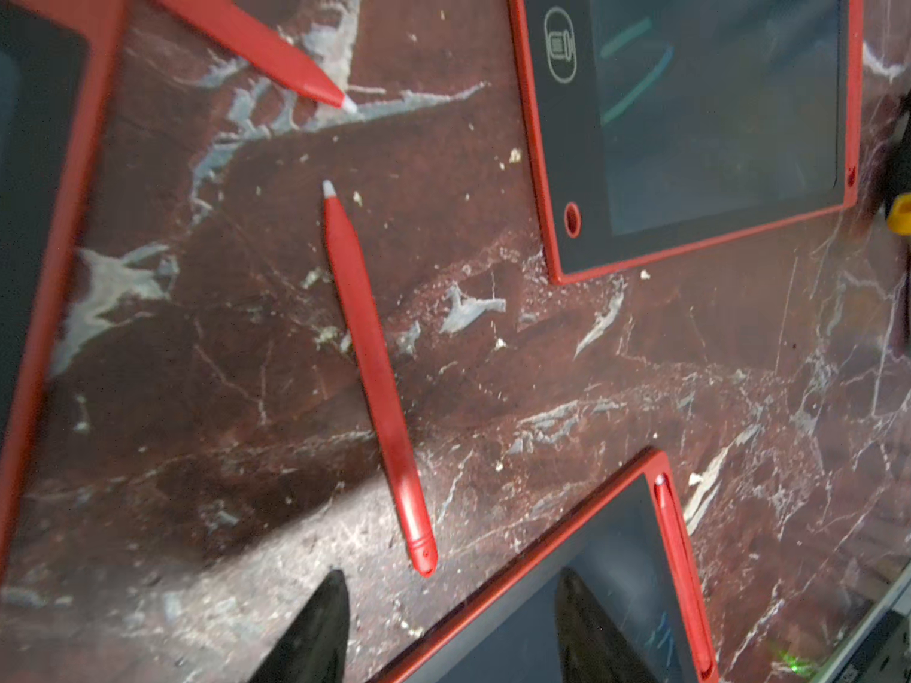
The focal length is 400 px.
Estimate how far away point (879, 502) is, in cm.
30.2
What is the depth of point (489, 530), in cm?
14.7
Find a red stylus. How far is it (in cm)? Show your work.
Location: (341, 240)
Opposite edges: (325, 181), (429, 576)
Apparent size = sqrt((429 - 325)**2 + (576 - 181)**2) = 408 px
Physical size ~ 11.8 cm
Depth = focal length * physical size / apparent size = 400 * 11.8 / 408 = 11.6 cm
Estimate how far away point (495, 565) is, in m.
0.15
